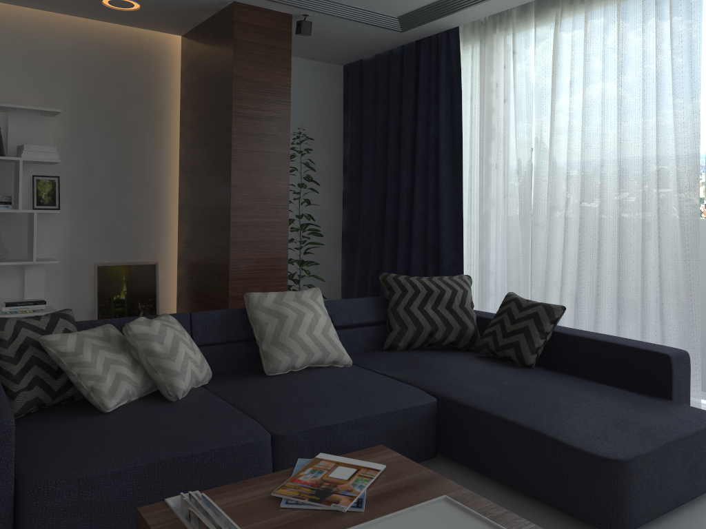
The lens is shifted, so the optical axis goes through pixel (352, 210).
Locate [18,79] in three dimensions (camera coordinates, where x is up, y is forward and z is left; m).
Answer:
(0.95, 4.44, 2.44)

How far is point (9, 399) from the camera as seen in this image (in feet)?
7.50

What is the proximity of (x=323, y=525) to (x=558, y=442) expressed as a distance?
1.10 meters

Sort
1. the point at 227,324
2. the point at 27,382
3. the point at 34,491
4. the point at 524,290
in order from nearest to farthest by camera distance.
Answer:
the point at 34,491, the point at 27,382, the point at 227,324, the point at 524,290

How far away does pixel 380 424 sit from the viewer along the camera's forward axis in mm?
2507

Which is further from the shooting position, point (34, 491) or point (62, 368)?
point (62, 368)

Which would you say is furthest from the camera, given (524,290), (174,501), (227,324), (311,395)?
(524,290)

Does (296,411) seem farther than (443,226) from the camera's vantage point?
No

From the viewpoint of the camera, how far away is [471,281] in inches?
151

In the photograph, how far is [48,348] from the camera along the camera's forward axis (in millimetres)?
2380

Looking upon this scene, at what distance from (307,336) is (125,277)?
240cm

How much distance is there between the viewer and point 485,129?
451 centimetres

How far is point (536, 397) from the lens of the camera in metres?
2.63

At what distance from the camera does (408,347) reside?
3.55 metres

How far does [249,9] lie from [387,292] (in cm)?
217

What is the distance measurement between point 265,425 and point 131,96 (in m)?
3.42

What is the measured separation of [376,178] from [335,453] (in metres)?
3.33

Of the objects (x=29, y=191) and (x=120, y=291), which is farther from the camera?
(x=120, y=291)

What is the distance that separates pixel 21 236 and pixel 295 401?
2.96 metres

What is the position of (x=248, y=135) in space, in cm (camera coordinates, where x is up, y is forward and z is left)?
(52, 422, 72)

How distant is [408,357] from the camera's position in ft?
10.9

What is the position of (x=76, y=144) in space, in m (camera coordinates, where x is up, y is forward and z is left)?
(0.50, 4.67, 2.12)

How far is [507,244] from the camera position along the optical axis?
430 cm
